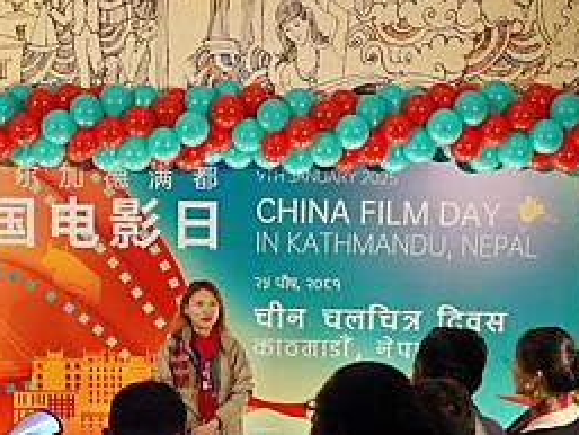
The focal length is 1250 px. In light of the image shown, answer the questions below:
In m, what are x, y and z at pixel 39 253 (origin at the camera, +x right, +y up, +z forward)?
(-1.55, -0.22, 7.69)

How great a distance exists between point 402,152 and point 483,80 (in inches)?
57.0

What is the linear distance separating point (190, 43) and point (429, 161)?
6.32 feet

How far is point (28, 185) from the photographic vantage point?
7662mm

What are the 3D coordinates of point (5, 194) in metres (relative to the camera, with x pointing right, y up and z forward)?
(-1.75, 0.14, 7.67)

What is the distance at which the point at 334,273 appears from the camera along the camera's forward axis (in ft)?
25.4

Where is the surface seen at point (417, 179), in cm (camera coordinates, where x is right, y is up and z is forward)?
(78, 23, 768)

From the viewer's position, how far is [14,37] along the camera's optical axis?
8425 mm

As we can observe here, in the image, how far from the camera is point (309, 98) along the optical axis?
739 cm

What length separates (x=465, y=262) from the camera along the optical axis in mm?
7722

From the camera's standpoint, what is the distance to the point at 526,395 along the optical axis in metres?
4.27

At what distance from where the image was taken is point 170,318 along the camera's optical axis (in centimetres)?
775

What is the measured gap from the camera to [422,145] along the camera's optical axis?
24.0ft

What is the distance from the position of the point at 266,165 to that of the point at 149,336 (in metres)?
1.33

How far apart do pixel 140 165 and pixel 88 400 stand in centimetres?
153

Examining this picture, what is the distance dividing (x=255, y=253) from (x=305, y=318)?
1.68 feet

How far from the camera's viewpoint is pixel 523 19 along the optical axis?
8.51 metres

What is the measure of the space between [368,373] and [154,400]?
621mm
